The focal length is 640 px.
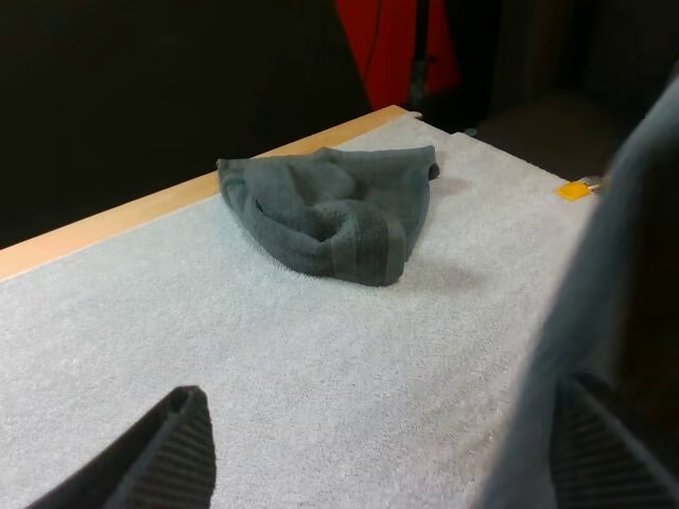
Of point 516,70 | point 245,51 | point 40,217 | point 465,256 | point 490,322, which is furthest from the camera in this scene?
point 516,70

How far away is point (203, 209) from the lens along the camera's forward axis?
741 millimetres

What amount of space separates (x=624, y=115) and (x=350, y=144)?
0.695 meters

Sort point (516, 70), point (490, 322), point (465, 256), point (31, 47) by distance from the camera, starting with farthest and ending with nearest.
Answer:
1. point (516, 70)
2. point (31, 47)
3. point (465, 256)
4. point (490, 322)

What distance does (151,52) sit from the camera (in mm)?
1040

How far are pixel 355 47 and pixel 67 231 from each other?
2.615 ft

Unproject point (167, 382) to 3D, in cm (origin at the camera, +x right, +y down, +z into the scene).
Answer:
(-15.5, 9.6, 53.6)

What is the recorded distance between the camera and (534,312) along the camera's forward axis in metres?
0.603

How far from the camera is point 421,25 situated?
4.147 feet

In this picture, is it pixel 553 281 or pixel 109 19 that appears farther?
pixel 109 19

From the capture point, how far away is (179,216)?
0.730m

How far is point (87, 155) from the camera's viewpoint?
3.425 ft

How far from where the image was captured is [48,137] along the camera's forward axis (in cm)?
99.0

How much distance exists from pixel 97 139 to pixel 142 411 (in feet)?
2.193

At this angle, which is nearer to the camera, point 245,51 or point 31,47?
point 31,47

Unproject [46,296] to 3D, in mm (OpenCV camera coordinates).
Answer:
(-295, 29, 623)

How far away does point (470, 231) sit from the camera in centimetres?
70.4

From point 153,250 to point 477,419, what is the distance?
0.378m

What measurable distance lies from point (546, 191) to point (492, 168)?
7.8cm

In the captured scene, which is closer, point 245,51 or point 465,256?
point 465,256

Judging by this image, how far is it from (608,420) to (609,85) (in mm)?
1360

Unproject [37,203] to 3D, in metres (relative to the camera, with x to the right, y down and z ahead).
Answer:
(-0.498, -0.099, 1.023)

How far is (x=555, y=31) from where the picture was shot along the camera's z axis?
1.290 metres
